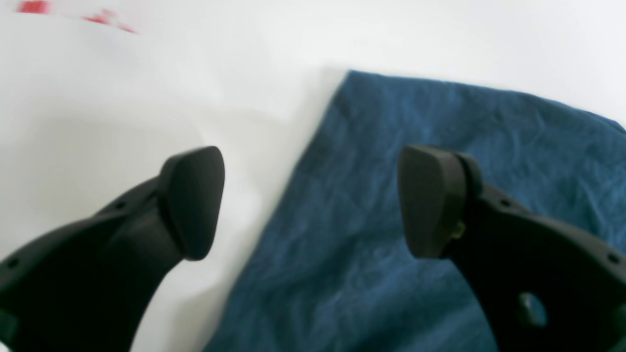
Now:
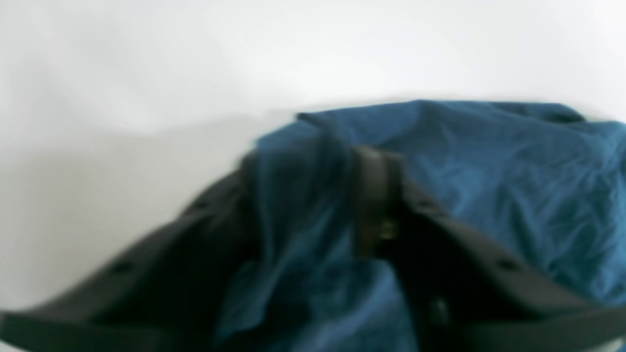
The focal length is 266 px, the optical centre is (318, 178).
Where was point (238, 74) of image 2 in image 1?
[397, 54]
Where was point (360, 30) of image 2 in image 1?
[484, 36]
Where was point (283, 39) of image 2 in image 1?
[430, 35]
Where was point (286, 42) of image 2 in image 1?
[431, 37]
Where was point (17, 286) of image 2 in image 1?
[234, 174]
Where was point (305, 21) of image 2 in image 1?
[446, 24]
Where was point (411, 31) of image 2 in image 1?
[520, 42]
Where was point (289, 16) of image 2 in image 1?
[436, 19]
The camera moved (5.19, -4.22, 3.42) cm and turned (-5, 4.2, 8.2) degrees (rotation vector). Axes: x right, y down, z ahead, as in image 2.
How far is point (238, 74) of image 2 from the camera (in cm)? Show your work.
Same point in image 1: (397, 54)
Lens distortion: small
Corrected for the turn = (397, 54) rotated by (5, -4.2, -8.2) degrees = (359, 18)
Shift in x = 359 − 238 = 121 px
Pixels from centre = 359 − 318 = 41 px
Depth = (focal length × move right − pixels from centre × move ahead) ÷ shift = (266 × 5.19 − 41 × 3.42) ÷ 121 = (1380.54 − 140.22) ÷ 121 = 1240.32 ÷ 121 = 10.3 cm
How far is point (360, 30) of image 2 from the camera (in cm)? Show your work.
Same point in image 1: (484, 36)
Lens distortion: small
Corrected for the turn = (484, 36) rotated by (5, -4.2, -8.2) degrees = (443, -10)
Shift in x = 443 − 360 = 83 px
Pixels from centre = 443 − 318 = 125 px
Depth = (focal length × move right − pixels from centre × move ahead) ÷ shift = (266 × 5.19 − 125 × 3.42) ÷ 83 = (1380.54 − 427.5) ÷ 83 = 953.04 ÷ 83 = 11.5 cm
